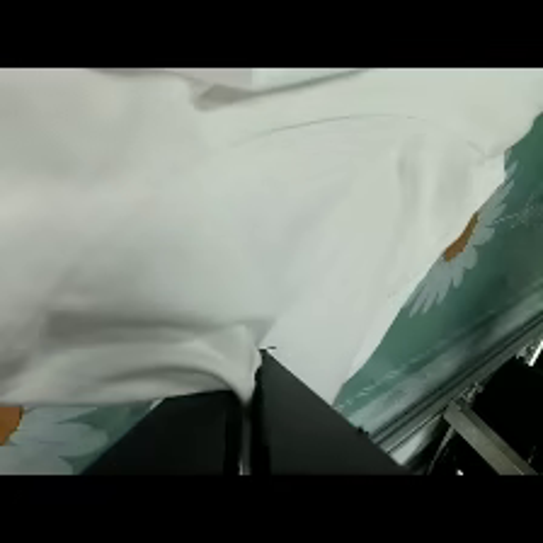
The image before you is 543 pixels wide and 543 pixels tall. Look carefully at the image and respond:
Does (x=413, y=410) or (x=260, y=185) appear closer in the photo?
(x=260, y=185)

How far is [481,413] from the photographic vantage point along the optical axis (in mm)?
604

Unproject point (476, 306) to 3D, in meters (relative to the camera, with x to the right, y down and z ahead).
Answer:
(0.190, 0.022, 0.496)

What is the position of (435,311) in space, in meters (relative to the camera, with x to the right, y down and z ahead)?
(0.133, 0.022, 0.426)

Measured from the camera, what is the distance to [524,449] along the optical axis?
0.571m

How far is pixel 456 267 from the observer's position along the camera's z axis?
41.2cm

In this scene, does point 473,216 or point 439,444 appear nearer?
point 473,216

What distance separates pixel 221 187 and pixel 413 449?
0.478 metres

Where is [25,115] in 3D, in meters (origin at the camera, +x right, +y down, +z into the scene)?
(-0.056, -0.041, 0.143)

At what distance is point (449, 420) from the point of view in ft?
1.812

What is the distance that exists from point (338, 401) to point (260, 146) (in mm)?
218

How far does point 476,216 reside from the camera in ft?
1.266

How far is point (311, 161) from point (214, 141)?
51 millimetres

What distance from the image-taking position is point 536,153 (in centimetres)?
40.8

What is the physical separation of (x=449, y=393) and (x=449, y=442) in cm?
8.9

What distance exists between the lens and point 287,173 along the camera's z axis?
0.221 metres

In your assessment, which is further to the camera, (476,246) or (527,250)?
(527,250)

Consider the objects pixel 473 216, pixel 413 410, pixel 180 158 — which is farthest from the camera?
pixel 413 410

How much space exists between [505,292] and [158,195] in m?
0.449

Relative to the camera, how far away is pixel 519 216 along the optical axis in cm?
45.5

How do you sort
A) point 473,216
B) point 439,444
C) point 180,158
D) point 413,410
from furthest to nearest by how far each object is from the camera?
point 439,444 → point 413,410 → point 473,216 → point 180,158

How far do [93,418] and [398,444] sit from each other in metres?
0.363

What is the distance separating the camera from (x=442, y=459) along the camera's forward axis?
0.622 meters
